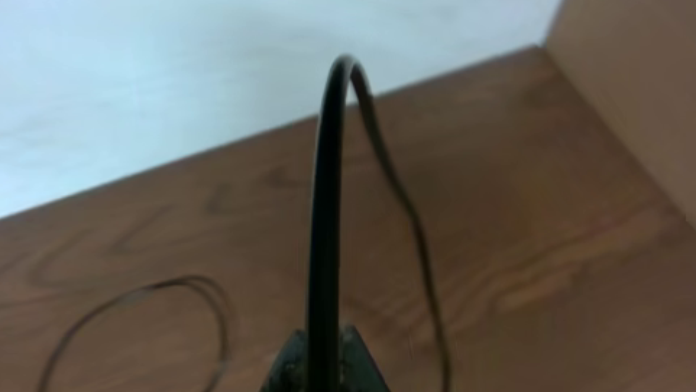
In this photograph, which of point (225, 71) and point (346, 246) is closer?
point (225, 71)

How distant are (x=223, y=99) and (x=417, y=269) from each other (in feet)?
1.069

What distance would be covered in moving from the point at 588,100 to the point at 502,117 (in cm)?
13.0

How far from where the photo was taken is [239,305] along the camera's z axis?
0.556m

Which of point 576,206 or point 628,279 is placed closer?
point 628,279

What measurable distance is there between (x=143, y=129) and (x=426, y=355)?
1.441ft

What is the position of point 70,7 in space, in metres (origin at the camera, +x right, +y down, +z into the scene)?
(-0.263, -0.179, 0.424)

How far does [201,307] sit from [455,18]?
49.9 cm

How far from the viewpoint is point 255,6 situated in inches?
19.88

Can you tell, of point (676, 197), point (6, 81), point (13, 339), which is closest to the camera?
point (6, 81)

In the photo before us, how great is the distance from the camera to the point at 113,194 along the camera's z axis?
2.065ft

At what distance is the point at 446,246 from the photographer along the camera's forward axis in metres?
0.599

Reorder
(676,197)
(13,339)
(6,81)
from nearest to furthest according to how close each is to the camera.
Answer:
(6,81) → (13,339) → (676,197)

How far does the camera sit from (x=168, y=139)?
616 mm

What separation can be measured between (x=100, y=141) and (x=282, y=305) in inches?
12.13

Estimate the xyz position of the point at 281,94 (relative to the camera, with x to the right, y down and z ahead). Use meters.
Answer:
(-0.091, -0.137, 0.631)

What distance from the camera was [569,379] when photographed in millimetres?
524

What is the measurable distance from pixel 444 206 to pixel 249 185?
0.263 meters

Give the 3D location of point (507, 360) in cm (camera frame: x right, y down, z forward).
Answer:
(17.5, 18.3, 53.2)

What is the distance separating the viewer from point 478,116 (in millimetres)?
700

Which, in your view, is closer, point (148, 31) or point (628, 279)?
point (148, 31)

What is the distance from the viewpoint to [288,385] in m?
0.068

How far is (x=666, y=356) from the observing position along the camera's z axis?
0.538m
